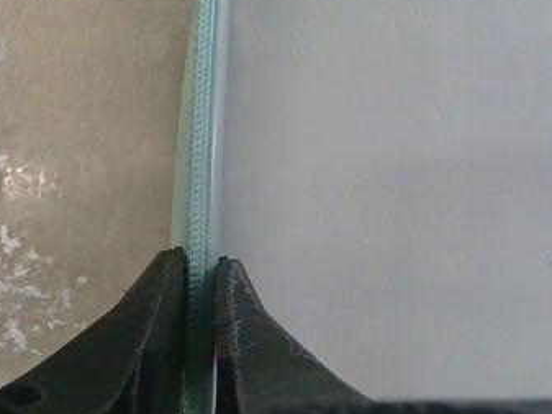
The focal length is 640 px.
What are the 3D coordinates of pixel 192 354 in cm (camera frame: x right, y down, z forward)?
(-1.8, 3.1, 13.6)

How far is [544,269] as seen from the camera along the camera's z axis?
0.234 meters

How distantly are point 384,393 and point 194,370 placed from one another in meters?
0.106

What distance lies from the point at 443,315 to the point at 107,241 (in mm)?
118

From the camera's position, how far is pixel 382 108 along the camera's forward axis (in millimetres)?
223

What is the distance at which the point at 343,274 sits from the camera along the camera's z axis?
22.0 cm

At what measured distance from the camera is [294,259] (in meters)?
0.217

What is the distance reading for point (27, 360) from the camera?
21.0 centimetres

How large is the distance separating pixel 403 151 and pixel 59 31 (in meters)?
0.126

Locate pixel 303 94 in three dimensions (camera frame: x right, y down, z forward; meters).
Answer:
(0.009, -0.039, 0.217)

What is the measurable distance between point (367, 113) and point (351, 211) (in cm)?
3.4

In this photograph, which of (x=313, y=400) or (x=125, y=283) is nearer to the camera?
(x=313, y=400)

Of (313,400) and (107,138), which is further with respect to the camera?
(107,138)

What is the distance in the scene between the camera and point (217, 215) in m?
0.140

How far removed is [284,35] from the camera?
0.706 ft

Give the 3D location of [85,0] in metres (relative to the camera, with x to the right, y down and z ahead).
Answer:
(-0.066, -0.071, 0.212)

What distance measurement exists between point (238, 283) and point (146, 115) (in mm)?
112

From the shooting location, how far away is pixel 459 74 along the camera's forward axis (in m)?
0.228

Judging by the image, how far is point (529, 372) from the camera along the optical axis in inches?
9.18

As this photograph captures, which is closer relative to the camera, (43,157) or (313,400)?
(313,400)
